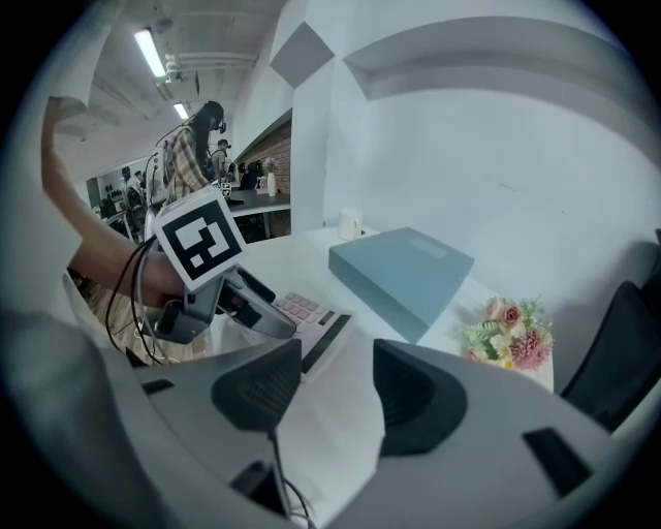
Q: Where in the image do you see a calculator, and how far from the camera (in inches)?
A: 310,315, 8.9 inches
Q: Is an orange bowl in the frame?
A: no
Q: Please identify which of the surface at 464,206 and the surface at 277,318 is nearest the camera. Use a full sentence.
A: Comparing how far the surface at 464,206 and the surface at 277,318 are from the camera, the nearer is the surface at 277,318.
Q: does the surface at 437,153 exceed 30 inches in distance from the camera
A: no
